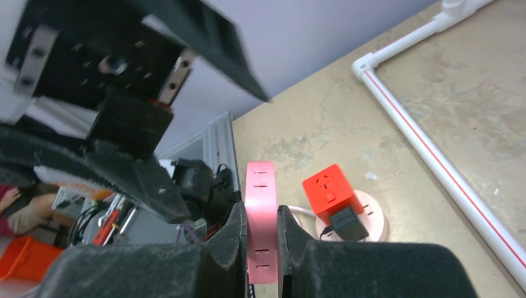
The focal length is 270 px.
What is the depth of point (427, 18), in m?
0.57
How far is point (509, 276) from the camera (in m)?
0.30
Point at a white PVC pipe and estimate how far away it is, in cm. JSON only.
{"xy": [503, 243], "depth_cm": 29.8}
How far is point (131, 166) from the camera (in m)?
0.19
